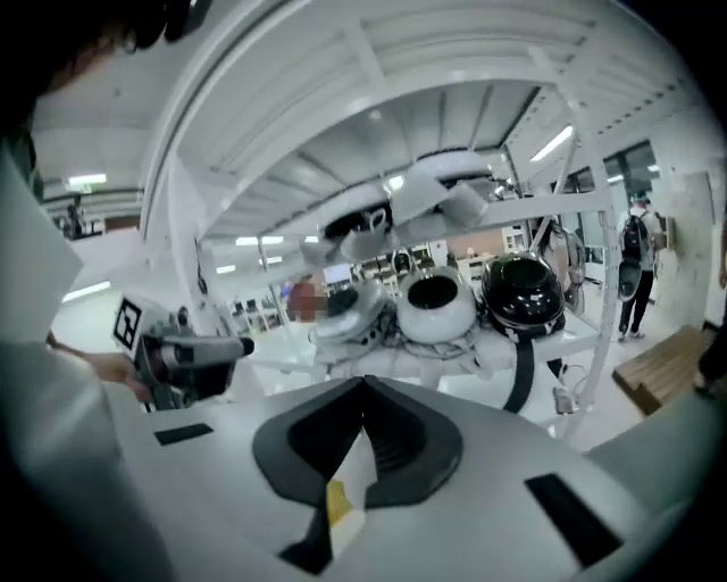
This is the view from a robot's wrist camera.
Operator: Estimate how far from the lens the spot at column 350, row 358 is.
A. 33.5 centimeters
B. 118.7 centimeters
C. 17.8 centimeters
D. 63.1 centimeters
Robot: D
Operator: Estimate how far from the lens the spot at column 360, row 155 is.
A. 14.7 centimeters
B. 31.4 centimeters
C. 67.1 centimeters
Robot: C
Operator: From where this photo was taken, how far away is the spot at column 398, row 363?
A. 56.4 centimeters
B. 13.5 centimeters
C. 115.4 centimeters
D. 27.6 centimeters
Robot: A
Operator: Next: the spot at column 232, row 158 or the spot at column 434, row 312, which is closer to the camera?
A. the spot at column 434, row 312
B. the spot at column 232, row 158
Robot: A
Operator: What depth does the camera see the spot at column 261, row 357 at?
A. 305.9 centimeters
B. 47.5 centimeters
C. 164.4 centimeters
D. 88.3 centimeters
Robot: D
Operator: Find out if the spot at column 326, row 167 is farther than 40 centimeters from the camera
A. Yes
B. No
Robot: A
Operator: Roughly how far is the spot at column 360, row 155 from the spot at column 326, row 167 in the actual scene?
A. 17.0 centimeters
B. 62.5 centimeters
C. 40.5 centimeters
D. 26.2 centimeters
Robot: A
